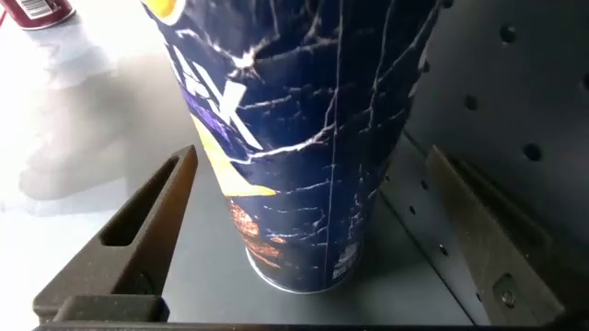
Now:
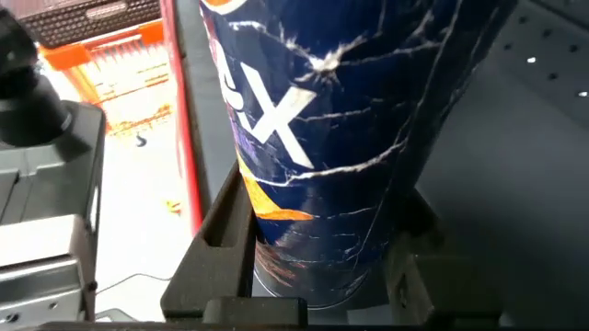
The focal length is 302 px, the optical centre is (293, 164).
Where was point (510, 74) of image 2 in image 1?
hidden
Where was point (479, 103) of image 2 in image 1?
hidden
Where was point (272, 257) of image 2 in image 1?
on the gripper
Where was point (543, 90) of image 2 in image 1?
hidden
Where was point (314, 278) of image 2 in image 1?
on the gripper
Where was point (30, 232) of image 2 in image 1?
out of view
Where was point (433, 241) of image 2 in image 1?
on the gripper
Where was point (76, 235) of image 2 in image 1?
out of view
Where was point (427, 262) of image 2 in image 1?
on the gripper
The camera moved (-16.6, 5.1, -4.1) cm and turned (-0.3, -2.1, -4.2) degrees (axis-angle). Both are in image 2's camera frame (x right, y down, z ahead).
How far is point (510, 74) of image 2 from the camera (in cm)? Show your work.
Match in image 1: hidden, so can't triangulate
Estimated depth ≈ 27.4 cm
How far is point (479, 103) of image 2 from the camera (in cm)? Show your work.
Match in image 1: hidden, so can't triangulate
Estimated depth ≈ 25.8 cm
